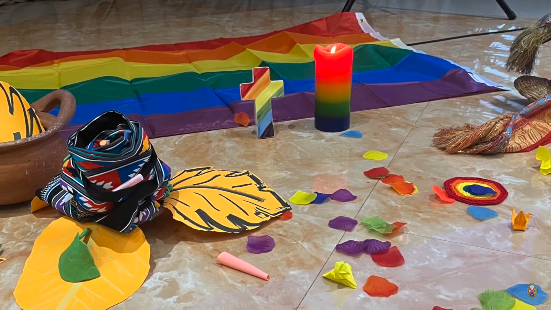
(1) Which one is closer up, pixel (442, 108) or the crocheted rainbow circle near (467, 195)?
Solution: crocheted rainbow circle near (467, 195)
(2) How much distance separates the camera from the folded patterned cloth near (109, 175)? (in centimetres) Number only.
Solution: 142.6
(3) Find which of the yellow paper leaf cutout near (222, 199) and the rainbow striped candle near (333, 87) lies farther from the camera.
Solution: rainbow striped candle
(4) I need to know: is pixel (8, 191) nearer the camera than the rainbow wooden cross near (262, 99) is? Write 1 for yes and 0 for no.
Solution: 1
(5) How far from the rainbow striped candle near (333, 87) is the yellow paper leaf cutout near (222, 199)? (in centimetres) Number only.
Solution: 45.4
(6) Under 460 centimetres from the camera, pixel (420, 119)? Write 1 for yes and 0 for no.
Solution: 1
